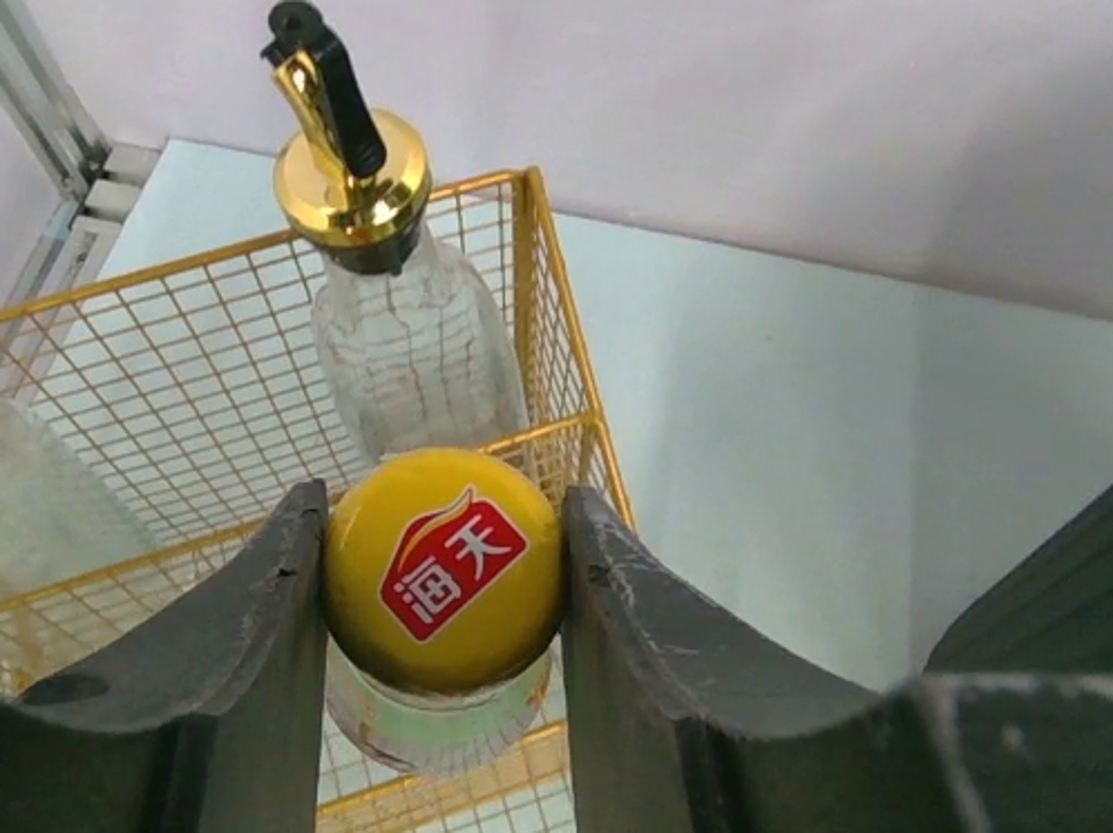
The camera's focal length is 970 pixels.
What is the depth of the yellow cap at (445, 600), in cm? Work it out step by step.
Actual size ~ 3.1 cm
Edge pixels: (445, 449), (445, 693)
Apparent size = 693 - 449 = 244 px
Distance from the camera = focal length * actual size / apparent size = 970 * 3.1 / 244 = 12.3 cm
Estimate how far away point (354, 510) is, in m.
0.127
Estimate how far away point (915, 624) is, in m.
0.456
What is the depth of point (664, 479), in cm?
49.7
